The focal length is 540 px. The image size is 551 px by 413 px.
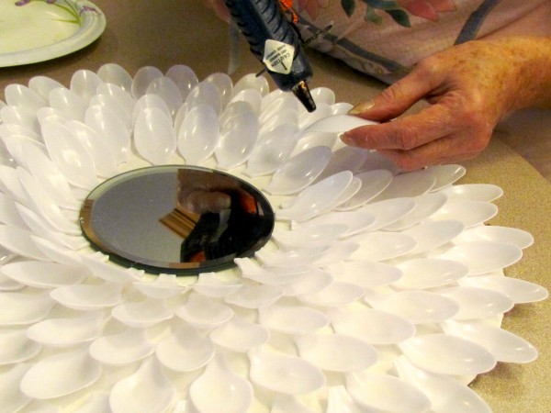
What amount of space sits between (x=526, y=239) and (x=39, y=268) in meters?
0.41

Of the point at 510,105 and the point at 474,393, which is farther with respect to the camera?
the point at 510,105

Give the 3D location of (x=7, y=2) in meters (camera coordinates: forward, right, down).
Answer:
(0.92, -0.46, -0.35)

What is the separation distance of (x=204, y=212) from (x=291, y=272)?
0.42 feet

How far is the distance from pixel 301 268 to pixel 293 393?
3.9 inches

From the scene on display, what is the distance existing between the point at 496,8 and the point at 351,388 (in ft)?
1.91

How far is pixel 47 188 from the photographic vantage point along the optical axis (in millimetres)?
469

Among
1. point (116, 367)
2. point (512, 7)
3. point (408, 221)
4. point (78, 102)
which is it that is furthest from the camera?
point (512, 7)

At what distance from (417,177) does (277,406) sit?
30 centimetres

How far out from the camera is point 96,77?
617 millimetres

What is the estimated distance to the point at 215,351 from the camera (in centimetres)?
35

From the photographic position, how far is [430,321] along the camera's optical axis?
383 mm

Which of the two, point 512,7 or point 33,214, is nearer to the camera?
point 33,214

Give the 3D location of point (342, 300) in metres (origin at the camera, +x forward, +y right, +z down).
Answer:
(0.39, 0.05, 0.07)

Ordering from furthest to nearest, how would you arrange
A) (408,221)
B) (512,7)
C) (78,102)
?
(512,7) > (78,102) > (408,221)

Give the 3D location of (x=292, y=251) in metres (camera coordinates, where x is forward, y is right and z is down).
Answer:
(0.44, 0.01, 0.04)

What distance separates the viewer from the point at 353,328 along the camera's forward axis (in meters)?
0.38

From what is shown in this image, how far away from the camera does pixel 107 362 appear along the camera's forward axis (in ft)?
1.07

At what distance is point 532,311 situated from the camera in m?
0.45

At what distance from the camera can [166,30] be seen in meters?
0.91

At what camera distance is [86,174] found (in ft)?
1.68

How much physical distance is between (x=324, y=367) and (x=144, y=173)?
0.28 meters

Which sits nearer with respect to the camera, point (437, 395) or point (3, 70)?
point (437, 395)
